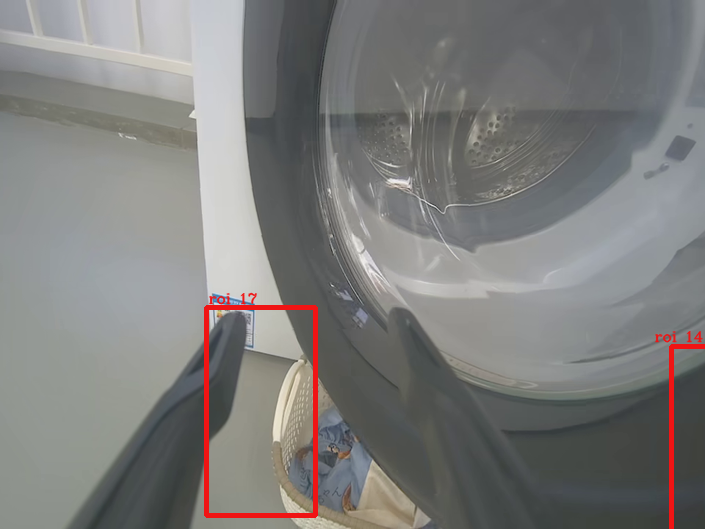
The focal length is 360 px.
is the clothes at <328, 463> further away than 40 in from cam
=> Nope
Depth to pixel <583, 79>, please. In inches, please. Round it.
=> 14
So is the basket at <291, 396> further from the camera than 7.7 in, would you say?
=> Yep
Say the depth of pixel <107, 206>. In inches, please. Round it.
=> 32
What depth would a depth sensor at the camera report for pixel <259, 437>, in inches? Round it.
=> 20
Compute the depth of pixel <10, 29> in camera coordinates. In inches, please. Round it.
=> 36
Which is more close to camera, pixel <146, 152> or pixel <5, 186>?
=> pixel <5, 186>
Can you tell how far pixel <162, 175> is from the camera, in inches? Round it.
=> 37
